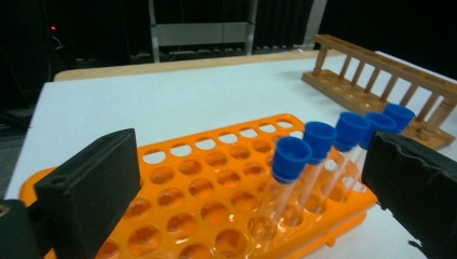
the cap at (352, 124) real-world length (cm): 2.2
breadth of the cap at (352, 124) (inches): 0.5
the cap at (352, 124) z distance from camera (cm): 12.3
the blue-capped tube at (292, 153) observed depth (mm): 110
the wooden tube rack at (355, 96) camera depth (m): 0.392
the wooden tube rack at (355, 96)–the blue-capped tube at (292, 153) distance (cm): 34.3
